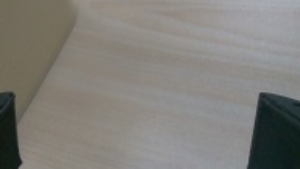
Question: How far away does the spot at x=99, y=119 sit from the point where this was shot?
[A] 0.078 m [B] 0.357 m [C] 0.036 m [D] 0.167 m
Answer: [D] 0.167 m

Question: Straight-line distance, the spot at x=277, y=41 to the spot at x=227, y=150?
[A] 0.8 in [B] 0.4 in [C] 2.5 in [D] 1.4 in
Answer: [C] 2.5 in

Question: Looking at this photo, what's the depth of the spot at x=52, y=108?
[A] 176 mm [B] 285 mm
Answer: [A] 176 mm

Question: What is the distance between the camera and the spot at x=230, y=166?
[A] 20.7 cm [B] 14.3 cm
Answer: [B] 14.3 cm

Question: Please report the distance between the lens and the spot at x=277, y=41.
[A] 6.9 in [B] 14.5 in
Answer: [A] 6.9 in

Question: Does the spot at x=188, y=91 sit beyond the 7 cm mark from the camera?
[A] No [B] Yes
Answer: [B] Yes

